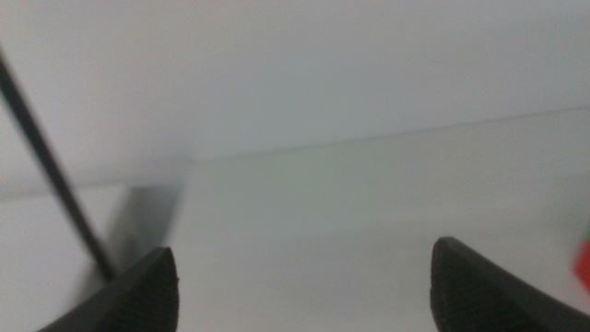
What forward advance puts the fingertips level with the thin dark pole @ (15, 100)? Roughly 0.283 m ahead of the tips.
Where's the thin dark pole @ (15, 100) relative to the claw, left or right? Hmm, left.
